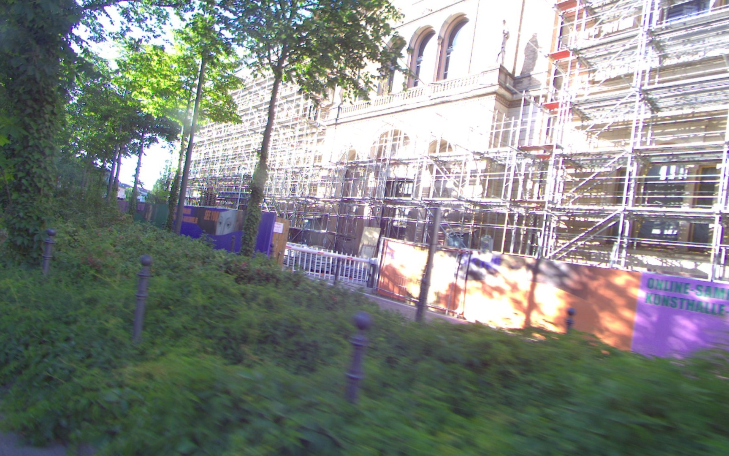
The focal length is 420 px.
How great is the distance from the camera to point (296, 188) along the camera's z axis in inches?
1229

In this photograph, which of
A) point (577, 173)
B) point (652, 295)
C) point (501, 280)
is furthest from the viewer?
point (577, 173)

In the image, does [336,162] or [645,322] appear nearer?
[645,322]

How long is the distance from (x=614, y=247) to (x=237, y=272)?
50.3 ft

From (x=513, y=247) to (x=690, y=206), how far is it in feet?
20.1

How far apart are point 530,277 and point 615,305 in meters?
2.08

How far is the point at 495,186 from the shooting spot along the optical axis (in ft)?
65.7

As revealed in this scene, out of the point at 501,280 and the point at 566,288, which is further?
the point at 501,280

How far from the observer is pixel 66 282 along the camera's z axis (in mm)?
5178

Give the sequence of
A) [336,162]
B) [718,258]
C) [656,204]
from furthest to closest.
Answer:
1. [336,162]
2. [656,204]
3. [718,258]

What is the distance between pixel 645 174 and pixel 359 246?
49.8 feet

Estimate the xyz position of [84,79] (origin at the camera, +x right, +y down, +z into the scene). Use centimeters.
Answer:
(-372, -190, 562)

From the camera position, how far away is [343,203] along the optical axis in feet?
93.8

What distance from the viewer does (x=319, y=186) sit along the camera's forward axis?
88.7 ft

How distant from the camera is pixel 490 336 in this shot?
9770 mm

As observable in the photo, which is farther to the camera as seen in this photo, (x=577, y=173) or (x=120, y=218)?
(x=577, y=173)

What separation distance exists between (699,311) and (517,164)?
29.0 feet

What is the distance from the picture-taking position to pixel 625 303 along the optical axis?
372 inches

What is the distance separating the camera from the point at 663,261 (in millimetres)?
15180

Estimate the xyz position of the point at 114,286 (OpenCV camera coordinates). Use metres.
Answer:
(-3.39, 0.77, 5.65)

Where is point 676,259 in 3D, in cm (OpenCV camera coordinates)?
(1011, 98, 1343)

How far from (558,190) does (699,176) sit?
198 inches

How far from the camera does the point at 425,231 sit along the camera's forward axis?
2289 centimetres
